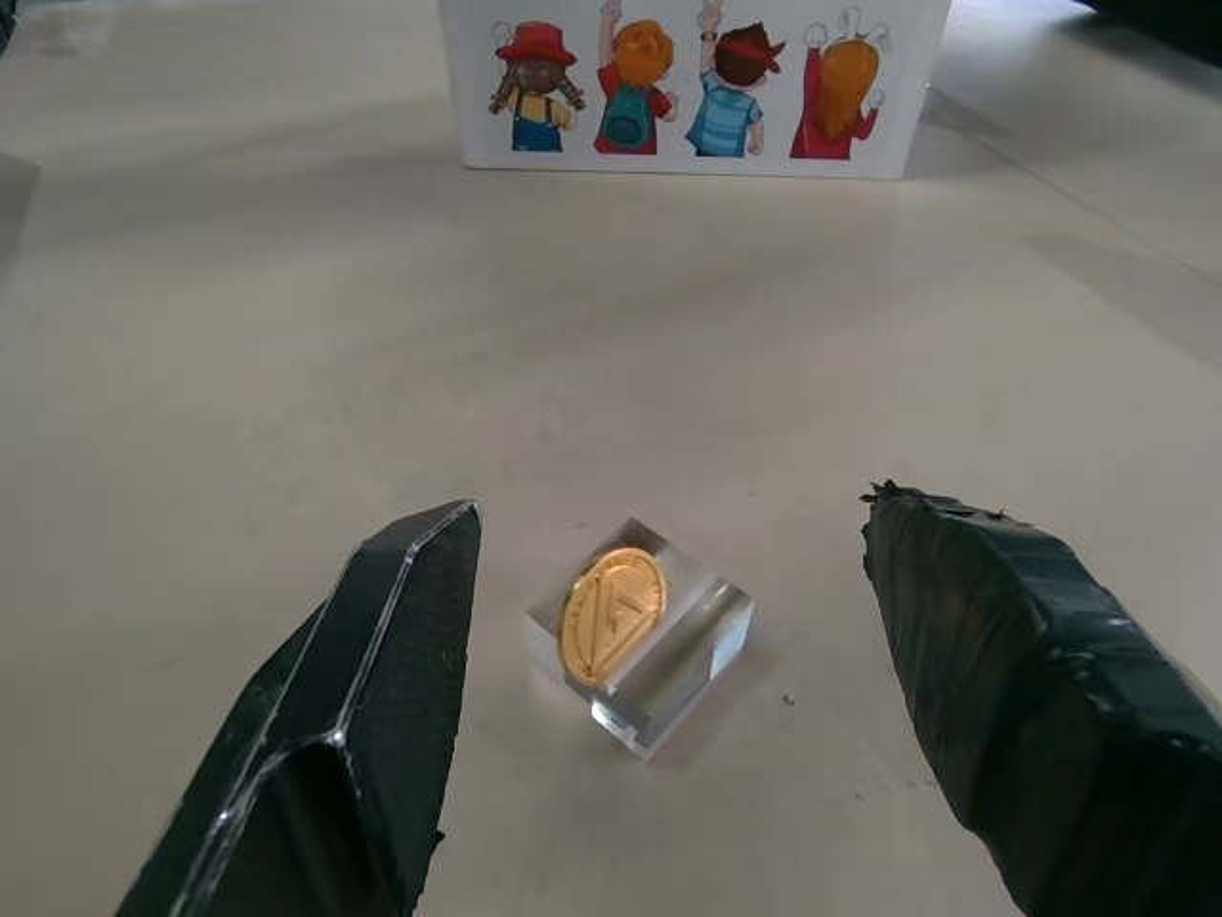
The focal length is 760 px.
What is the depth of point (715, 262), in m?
0.22
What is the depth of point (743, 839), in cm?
11.1
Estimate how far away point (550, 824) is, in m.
0.11
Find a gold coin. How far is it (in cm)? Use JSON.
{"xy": [617, 600], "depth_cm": 11.7}
